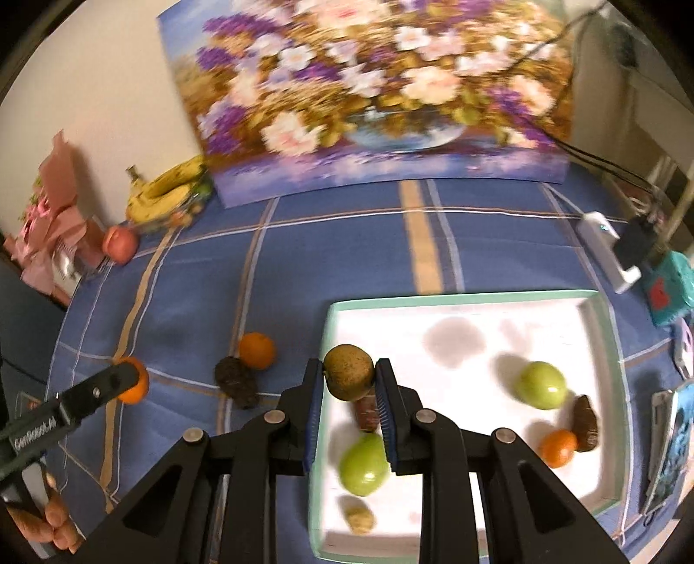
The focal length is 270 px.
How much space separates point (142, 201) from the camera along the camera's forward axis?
1.283ft

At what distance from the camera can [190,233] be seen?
397mm

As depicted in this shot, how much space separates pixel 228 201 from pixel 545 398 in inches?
19.46

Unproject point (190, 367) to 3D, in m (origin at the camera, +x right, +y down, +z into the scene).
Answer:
(-0.182, 0.082, 0.267)

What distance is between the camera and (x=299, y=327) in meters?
0.27

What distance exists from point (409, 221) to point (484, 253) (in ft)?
0.32

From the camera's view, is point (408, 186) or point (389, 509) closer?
point (389, 509)

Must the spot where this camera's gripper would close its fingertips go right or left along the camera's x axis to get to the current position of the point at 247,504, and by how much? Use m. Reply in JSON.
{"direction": "left", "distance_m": 0.023}

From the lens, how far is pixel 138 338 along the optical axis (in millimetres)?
303

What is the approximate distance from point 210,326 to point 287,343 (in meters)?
0.11

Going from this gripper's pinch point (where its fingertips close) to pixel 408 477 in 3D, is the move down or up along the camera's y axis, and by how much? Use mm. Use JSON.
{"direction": "down", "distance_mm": 111}

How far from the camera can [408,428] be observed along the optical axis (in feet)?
0.24

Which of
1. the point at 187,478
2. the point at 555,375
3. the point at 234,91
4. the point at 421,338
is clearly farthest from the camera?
the point at 234,91

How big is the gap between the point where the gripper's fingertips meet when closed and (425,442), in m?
0.06

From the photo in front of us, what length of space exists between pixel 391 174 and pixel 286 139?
0.16m

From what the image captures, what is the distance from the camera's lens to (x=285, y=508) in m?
0.18

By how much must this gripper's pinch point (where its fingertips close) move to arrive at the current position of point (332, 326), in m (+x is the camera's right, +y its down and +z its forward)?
(-0.013, -0.012, 0.105)

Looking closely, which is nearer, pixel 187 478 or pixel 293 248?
pixel 187 478

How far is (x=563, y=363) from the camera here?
0.19m

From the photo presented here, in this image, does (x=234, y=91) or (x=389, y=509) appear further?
(x=234, y=91)

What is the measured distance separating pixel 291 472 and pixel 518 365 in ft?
0.74

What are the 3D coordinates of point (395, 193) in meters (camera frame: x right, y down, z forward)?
(0.069, -0.144, 0.343)

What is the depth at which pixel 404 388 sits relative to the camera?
0.10 m

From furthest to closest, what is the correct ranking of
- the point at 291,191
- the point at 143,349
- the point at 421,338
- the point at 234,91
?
the point at 291,191
the point at 143,349
the point at 234,91
the point at 421,338

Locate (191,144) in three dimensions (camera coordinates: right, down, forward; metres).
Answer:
(-0.282, -0.281, 0.368)

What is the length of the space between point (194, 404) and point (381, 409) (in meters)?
0.24

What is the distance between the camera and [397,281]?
268mm
